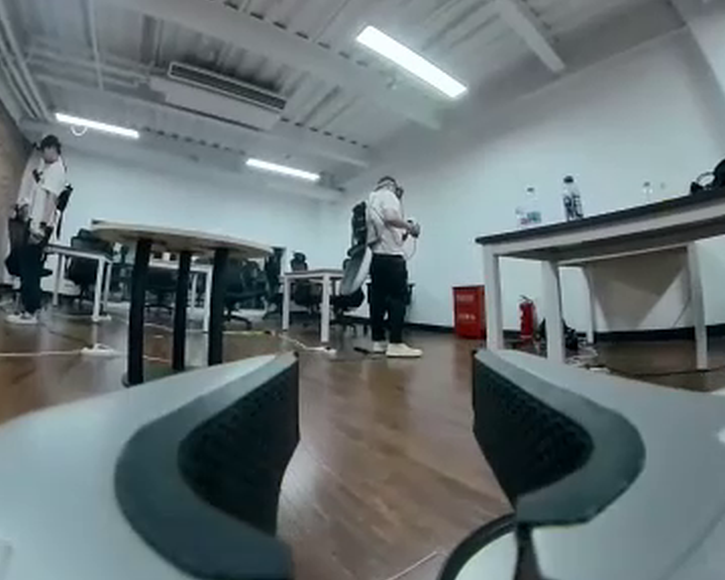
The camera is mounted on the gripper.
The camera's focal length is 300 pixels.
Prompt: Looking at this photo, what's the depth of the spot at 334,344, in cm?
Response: 309.4 centimetres

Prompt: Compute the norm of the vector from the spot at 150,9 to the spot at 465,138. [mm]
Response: 3665 millimetres

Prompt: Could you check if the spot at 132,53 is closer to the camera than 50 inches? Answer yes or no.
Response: no

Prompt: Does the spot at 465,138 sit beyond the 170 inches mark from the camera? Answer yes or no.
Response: no

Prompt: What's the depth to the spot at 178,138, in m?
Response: 4.179 metres

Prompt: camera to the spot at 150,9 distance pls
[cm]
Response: 154.6 centimetres

